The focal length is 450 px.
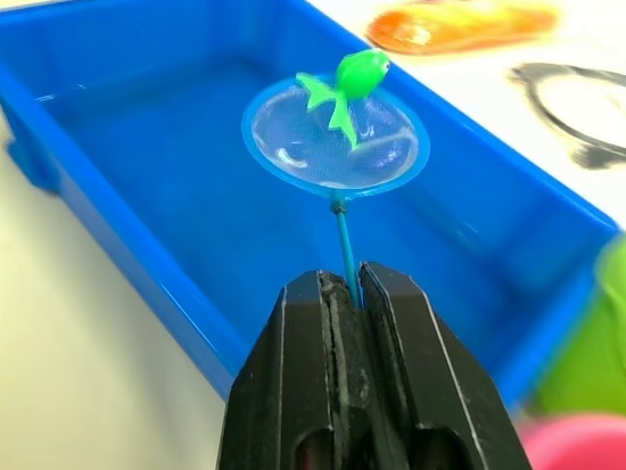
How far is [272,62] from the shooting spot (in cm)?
33.0

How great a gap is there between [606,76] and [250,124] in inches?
19.42

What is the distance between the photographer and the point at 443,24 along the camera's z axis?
43.2 cm

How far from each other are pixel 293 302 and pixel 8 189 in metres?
0.234

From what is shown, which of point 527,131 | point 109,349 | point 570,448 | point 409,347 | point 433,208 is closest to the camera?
point 409,347

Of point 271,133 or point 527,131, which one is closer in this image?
point 271,133

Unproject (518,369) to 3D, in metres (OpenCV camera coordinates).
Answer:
(0.072, 0.047, 0.157)

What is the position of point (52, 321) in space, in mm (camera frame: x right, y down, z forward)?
(-118, 39, 201)

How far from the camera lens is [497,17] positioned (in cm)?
46.8

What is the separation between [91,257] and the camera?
223 mm

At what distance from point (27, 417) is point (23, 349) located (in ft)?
0.098

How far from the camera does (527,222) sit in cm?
23.6

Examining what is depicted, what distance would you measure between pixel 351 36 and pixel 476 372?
25.9 centimetres

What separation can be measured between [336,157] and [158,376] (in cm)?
12.2

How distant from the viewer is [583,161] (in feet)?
1.247

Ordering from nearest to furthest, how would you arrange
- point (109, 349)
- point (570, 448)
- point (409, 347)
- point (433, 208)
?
point (409, 347) → point (570, 448) → point (109, 349) → point (433, 208)

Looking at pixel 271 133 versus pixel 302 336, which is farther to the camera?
pixel 271 133

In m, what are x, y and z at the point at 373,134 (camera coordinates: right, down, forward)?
(0.024, -0.039, 0.174)

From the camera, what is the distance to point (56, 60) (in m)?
0.249

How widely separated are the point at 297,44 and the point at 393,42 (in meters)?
0.157

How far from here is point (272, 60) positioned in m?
0.330

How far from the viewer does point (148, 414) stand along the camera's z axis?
184 mm

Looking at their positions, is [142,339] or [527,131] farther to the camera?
[527,131]
